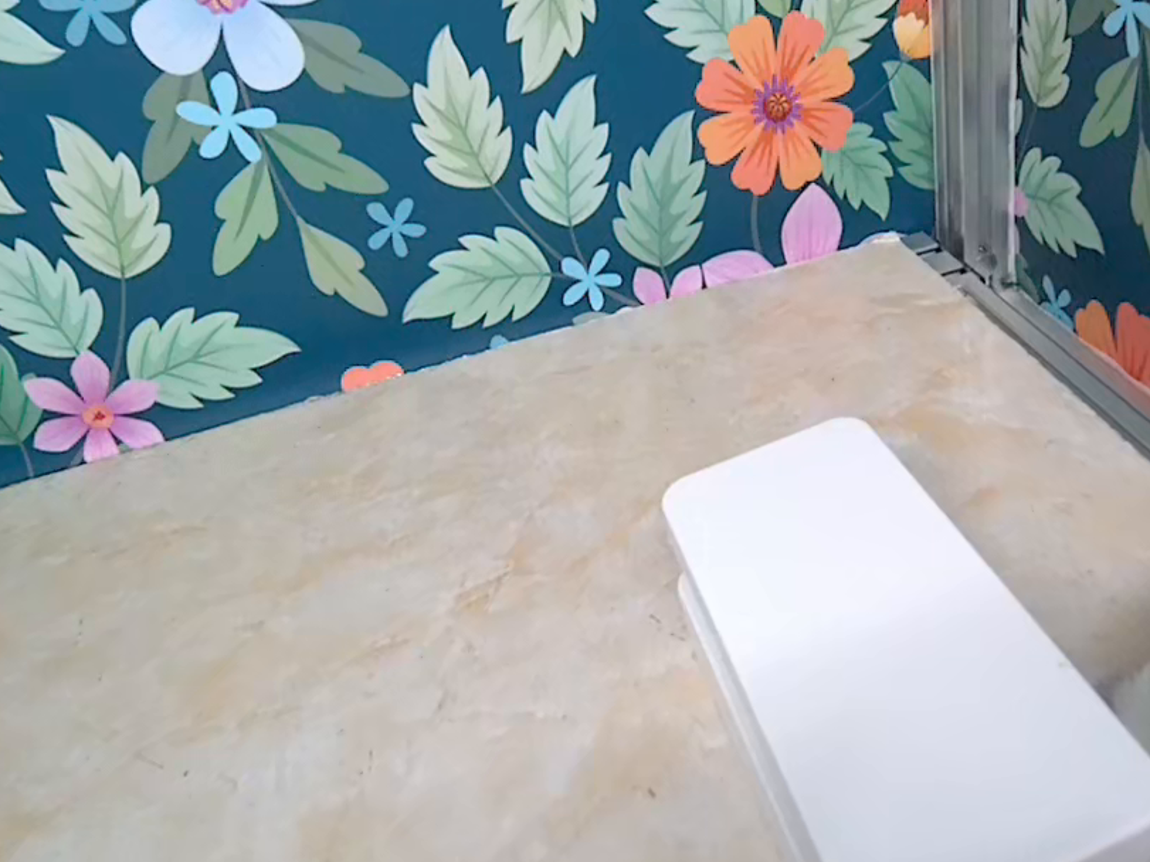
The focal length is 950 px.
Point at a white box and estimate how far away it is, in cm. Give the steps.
Position in the image: (960, 783)
Edges: (768, 797), (1076, 669)
Size in the image = √((1076 - 768)² + (797 - 669)²) = 334 px
Physical size ≈ 7.2 cm
Depth = focal length × physical size / size in the image = 950 × 7.2 / 334 = 20.5 cm
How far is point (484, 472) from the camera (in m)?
0.403
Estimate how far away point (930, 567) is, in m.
0.241
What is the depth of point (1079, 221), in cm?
45.2
